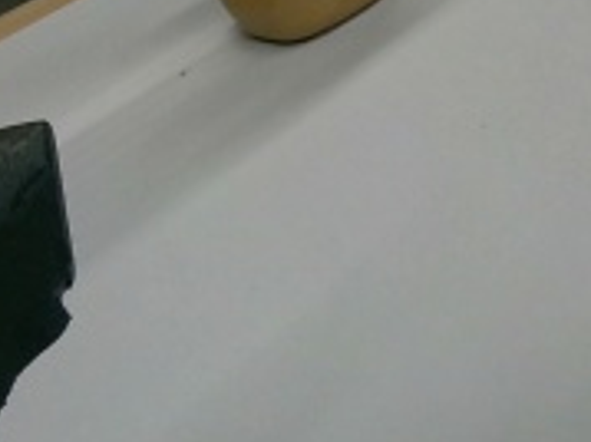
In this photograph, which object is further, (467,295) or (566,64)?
(566,64)

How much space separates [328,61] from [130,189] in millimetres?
97

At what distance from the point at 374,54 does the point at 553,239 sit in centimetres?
12.9

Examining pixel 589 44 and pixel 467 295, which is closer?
pixel 467 295

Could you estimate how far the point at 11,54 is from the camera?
1.297 feet

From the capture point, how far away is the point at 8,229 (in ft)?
0.27

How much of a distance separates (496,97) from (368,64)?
6.1 centimetres

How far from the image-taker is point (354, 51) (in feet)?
0.98

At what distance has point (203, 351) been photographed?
199 mm

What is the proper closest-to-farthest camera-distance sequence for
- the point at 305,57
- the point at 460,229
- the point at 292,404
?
1. the point at 292,404
2. the point at 460,229
3. the point at 305,57

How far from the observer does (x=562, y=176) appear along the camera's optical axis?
211 mm

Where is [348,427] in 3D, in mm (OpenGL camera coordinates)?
(13, -48, -170)

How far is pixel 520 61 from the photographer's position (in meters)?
0.26

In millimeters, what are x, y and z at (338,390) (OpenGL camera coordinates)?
(11, -42, -178)

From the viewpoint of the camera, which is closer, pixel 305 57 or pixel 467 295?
pixel 467 295

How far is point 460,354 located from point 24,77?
0.923 ft

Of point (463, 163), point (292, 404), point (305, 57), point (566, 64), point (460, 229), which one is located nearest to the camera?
point (292, 404)

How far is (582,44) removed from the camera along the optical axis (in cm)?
25.8

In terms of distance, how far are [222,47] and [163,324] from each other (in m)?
0.16

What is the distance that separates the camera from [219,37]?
34.0 cm

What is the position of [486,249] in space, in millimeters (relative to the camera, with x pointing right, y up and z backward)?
(54, -8, -198)

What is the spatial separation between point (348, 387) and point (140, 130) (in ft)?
0.53

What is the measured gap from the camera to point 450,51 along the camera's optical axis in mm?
278
